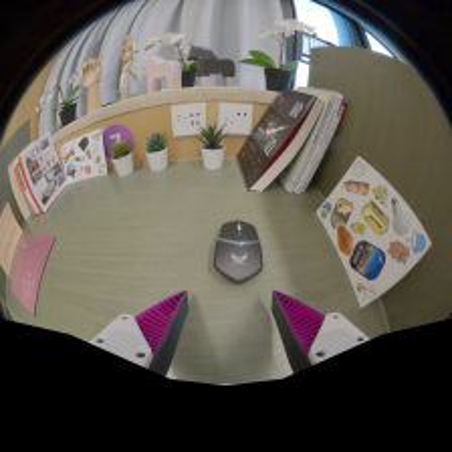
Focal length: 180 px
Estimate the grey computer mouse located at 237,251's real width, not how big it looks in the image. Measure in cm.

5.8 cm

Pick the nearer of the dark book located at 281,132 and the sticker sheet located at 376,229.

The sticker sheet

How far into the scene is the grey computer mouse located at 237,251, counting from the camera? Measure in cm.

22.4 cm

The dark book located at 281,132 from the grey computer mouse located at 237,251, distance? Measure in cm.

25.2 cm

